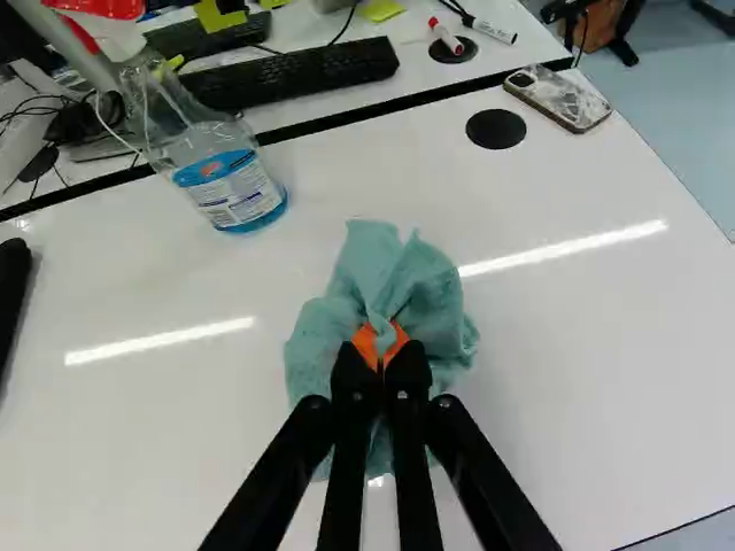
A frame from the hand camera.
From the camera's viewpoint, the closer of point [257, 179] and the phone @ [558, 98] is point [257, 179].
Seen from the camera, the black round grommet @ [495, 130] lies at a depth of 42 cm.
The estimated depth of point [579, 483] from the camera is 24 cm.
Going straight from the phone @ [558, 98] to point [187, 117] covers 51 cm.
Seen from the camera, point [422, 186] lies at a depth of 40 cm.
Measured from the camera, point [187, 117] is 26 cm away.
Of point [536, 199] and point [543, 35], the one sitting further away is point [543, 35].
